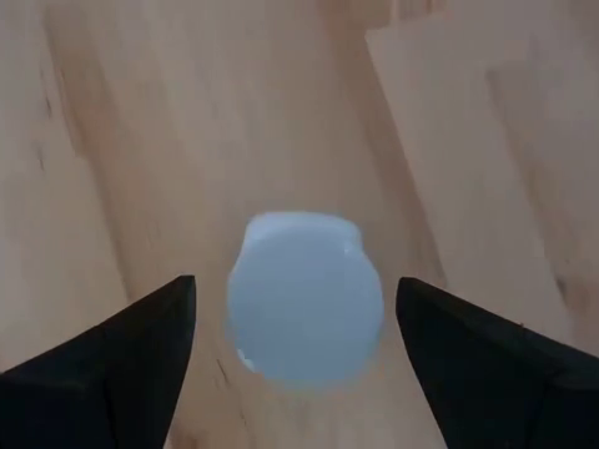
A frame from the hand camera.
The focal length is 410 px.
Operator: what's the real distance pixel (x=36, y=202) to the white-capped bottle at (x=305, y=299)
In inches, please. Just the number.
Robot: 6.0
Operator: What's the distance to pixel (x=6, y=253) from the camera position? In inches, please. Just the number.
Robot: 7.0
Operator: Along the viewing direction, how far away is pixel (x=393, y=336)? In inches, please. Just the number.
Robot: 7.3
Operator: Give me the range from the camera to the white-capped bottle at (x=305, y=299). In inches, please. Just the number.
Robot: 3.9
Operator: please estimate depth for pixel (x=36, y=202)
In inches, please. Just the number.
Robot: 7.1
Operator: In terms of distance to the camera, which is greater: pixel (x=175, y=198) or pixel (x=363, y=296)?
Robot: pixel (x=175, y=198)
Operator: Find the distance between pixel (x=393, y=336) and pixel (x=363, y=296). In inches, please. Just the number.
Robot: 3.8
